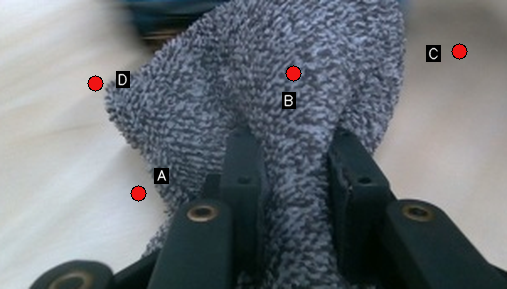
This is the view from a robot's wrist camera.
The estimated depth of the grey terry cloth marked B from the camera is 8.5 centimetres.
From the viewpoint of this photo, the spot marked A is 13.6 centimetres away.
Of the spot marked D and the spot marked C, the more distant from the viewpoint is the spot marked C.
